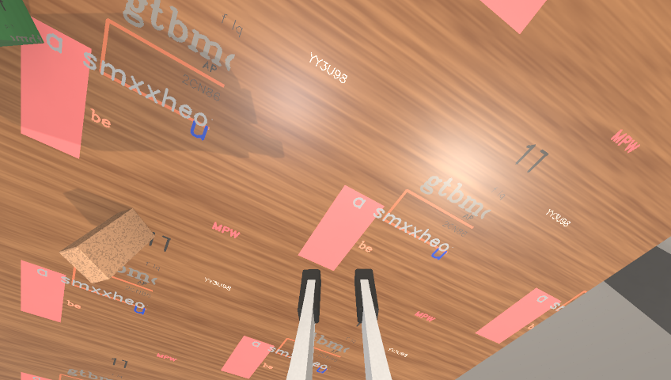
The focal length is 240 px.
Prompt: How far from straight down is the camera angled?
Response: 27 deg

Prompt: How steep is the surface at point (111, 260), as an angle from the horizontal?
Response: 90 deg

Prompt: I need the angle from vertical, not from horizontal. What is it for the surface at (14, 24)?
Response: 0 deg

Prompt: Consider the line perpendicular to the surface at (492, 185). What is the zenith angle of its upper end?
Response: 0 deg

